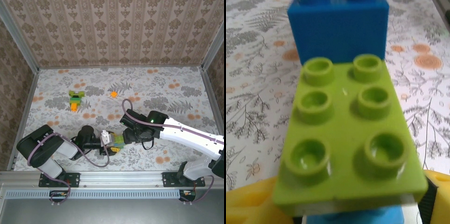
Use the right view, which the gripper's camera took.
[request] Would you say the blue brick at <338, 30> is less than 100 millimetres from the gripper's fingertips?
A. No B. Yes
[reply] B. Yes
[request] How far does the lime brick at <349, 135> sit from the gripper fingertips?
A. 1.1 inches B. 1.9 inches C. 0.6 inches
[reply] B. 1.9 inches
